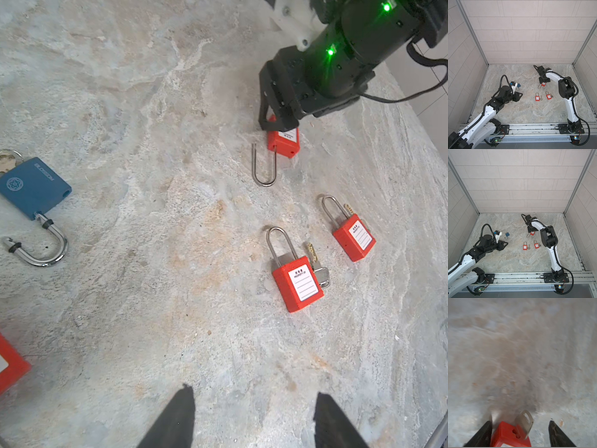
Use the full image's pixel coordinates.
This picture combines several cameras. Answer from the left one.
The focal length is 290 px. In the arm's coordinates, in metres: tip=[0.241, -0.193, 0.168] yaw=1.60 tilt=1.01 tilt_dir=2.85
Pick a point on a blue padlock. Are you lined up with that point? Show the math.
Blue padlock: at (32, 185)
Spot straight below the gripper: (154, 400)
Offset right in the picture ~ -0.115 m
Offset up in the picture ~ 0.139 m
Picture right, in the arm's axes = (cos(yaw), sin(yaw)) = (cos(1.60), sin(1.60)) = (-0.029, 1.000)
Picture up, in the arm's axes = (-sin(yaw), cos(yaw)) = (-1.000, -0.029)
Move = offset right * picture right + offset up * picture up = -0.115 * (-0.029, 1.000) + 0.139 * (-1.000, -0.029) = (-0.136, -0.119) m
Target = tip + move = (0.241, -0.193) + (-0.136, -0.119) = (0.105, -0.312) m
Length of the move = sqrt((-0.136)**2 + (-0.119)**2) = 0.181 m
Lined up (within 0.02 m)? 0.181 >= 0.02, so no
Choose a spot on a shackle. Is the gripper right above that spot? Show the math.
Shackle: at (264, 168)
Spot straight below the gripper: (154, 400)
Offset right in the picture ~ 0.099 m
Offset up in the picture ~ 0.239 m
Picture right, in the arm's axes = (cos(yaw), sin(yaw)) = (cos(1.60), sin(1.60)) = (-0.029, 1.000)
Picture up, in the arm's axes = (-sin(yaw), cos(yaw)) = (-1.000, -0.029)
Move = offset right * picture right + offset up * picture up = 0.099 * (-0.029, 1.000) + 0.239 * (-1.000, -0.029) = (-0.242, 0.092) m
Target = tip + move = (0.241, -0.193) + (-0.242, 0.092) = (-0.001, -0.101) m
Length of the move = sqrt((-0.242)**2 + 0.092**2) = 0.259 m
Lined up (within 0.02 m)? 0.259 >= 0.02, so no
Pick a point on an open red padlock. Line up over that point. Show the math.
Open red padlock: at (284, 141)
Spot straight below the gripper: (154, 400)
Offset right in the picture ~ 0.118 m
Offset up in the picture ~ 0.273 m
Picture right, in the arm's axes = (cos(yaw), sin(yaw)) = (cos(1.60), sin(1.60)) = (-0.029, 1.000)
Picture up, in the arm's axes = (-sin(yaw), cos(yaw)) = (-1.000, -0.029)
Move = offset right * picture right + offset up * picture up = 0.118 * (-0.029, 1.000) + 0.273 * (-1.000, -0.029) = (-0.276, 0.110) m
Target = tip + move = (0.241, -0.193) + (-0.276, 0.110) = (-0.035, -0.083) m
Length of the move = sqrt((-0.276)**2 + 0.110**2) = 0.297 m
Already lined up (within 0.02 m)? 0.297 >= 0.02, so no
